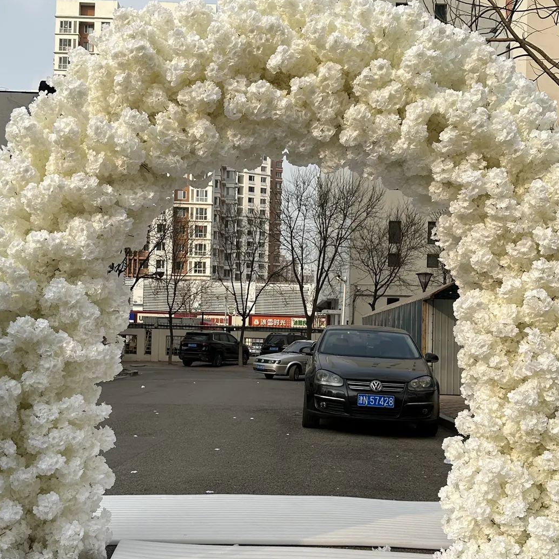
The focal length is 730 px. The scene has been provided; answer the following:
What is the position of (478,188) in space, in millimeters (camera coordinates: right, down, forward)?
(1082, -492, 4004)

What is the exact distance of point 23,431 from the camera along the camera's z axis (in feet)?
13.1

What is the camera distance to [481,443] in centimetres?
396

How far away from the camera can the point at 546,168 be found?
4127 mm

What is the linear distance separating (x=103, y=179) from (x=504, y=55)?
2.89 meters

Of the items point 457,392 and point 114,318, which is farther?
point 457,392

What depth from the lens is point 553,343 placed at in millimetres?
3838

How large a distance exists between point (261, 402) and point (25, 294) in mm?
13194

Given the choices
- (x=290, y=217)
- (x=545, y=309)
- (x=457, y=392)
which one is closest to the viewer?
(x=545, y=309)

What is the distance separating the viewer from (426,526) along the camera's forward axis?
5230mm

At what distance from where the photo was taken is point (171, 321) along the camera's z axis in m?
44.1

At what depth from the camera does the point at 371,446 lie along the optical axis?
990 cm

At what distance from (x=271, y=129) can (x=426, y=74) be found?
92cm

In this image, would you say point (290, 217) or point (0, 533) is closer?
point (0, 533)

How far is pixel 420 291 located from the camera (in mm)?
41328

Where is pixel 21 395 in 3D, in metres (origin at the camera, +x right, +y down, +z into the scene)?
(-1.42, 0.64, 4.00)

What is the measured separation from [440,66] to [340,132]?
0.67 m

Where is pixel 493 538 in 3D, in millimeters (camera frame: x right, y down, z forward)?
(1143, 1382, 3823)

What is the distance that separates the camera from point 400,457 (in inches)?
355

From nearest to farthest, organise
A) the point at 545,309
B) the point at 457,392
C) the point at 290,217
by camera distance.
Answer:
the point at 545,309 < the point at 457,392 < the point at 290,217

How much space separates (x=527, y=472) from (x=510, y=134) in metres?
1.82

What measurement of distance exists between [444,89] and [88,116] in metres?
2.03

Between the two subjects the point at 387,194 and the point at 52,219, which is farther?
the point at 387,194
